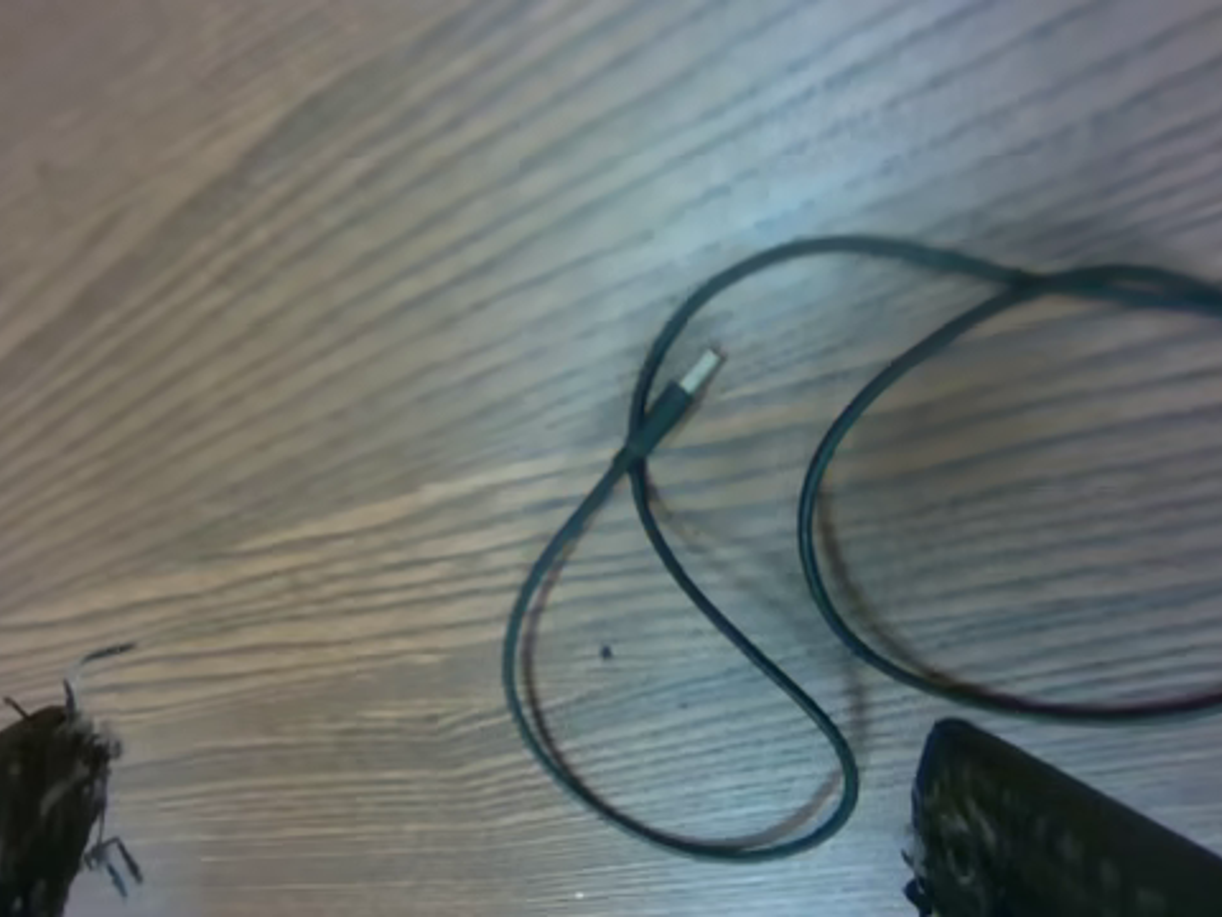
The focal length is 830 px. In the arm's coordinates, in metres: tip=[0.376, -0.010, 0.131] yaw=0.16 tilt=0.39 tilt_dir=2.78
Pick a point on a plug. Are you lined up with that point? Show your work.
Plug: at (693, 383)
Spot straight below the gripper: (697, 472)
Offset right in the picture ≈ -0.001 m
Offset up in the picture ≈ 0.025 m
Picture right, in the arm's axes = (cos(yaw), sin(yaw)) = (cos(0.16), sin(0.16)) = (0.987, 0.159)
Picture up, in the arm's axes = (-sin(yaw), cos(yaw)) = (-0.159, 0.987)
Move = offset right × picture right + offset up × picture up = -0.001 × (0.987, 0.159) + 0.025 × (-0.159, 0.987) = (-0.005, 0.025) m
New position = tip + move = (0.376, -0.010) + (-0.005, 0.025) = (0.371, 0.015) m
Distance to move = √((-0.005)² + 0.025²) = 0.025 m
Lined up (within 0.02 m)? 0.025 ≥ 0.02, so no
